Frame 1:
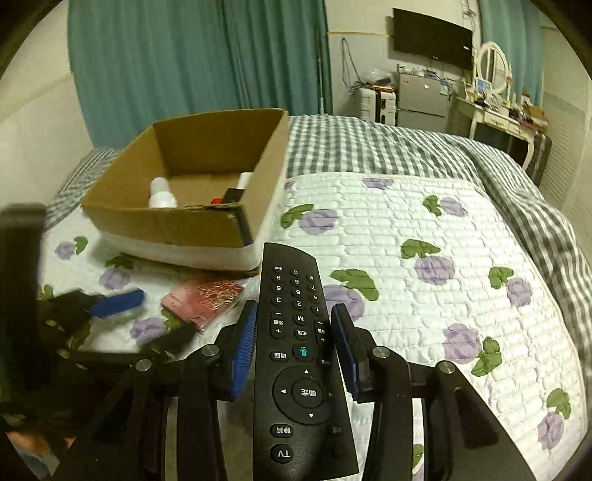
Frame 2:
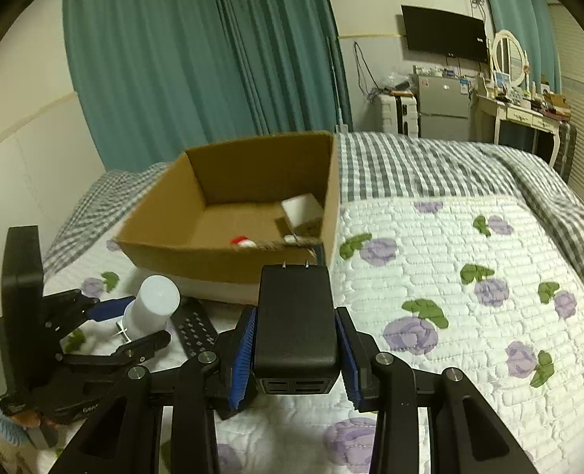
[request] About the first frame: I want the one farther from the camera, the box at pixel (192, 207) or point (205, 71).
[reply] point (205, 71)
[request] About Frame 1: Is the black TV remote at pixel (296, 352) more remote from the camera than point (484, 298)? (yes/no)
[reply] No.
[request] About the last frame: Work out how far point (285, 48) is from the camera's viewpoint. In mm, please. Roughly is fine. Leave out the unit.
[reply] 1655
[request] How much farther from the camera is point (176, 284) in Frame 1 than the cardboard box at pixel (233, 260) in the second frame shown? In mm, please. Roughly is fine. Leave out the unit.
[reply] 45
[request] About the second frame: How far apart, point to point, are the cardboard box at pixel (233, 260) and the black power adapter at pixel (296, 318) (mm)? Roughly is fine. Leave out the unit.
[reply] 88
